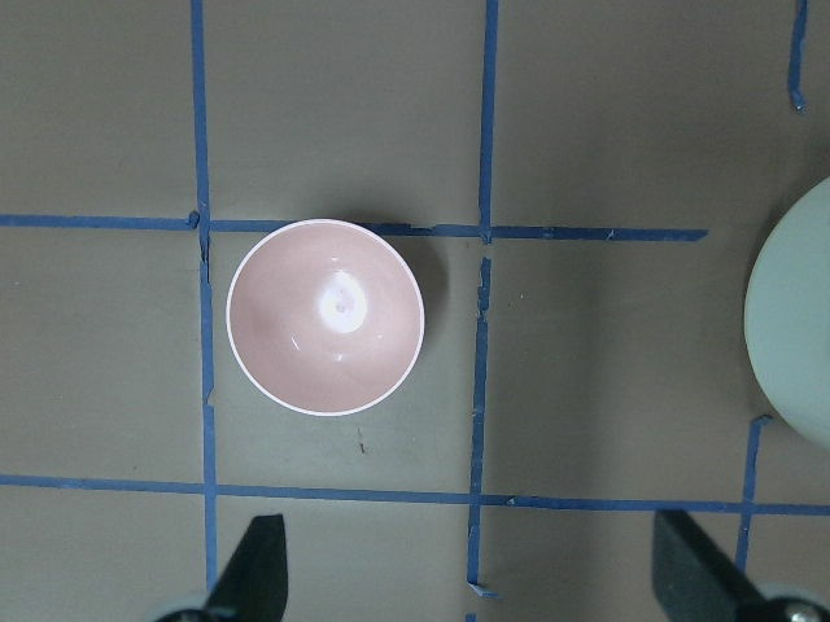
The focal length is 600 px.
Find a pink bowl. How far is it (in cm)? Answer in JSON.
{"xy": [324, 314], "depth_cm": 51.5}
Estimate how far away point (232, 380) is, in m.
0.532
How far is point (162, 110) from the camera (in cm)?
50.2
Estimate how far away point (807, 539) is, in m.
0.532
